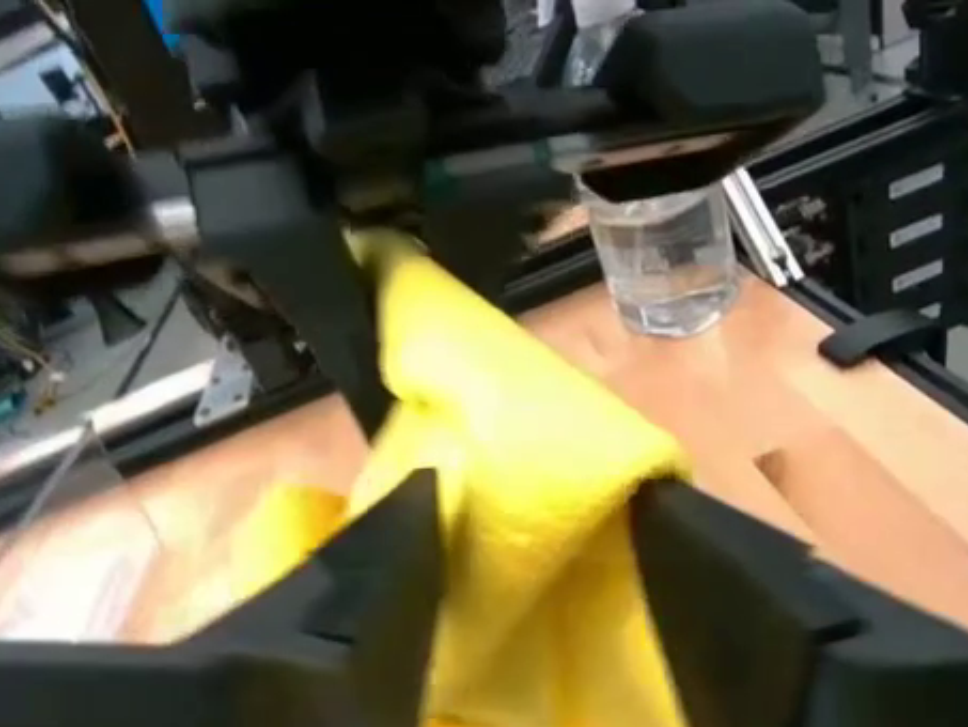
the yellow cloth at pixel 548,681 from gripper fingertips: 3 centimetres
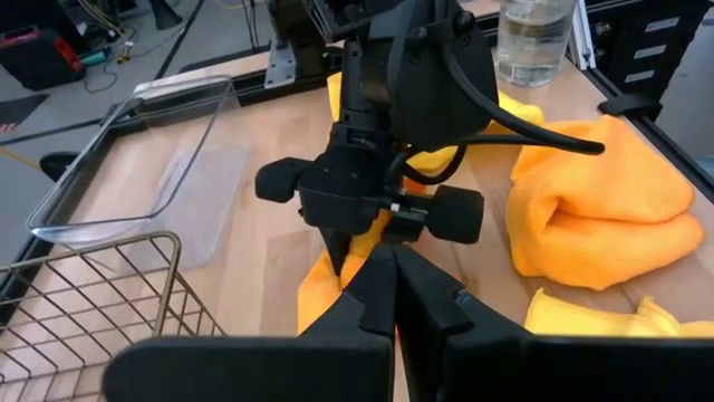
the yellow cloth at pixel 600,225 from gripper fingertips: 27 centimetres
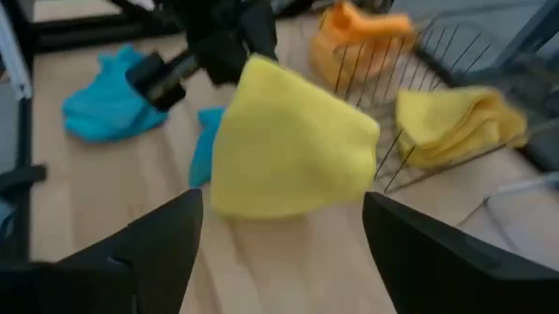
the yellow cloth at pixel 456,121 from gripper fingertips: 44 centimetres
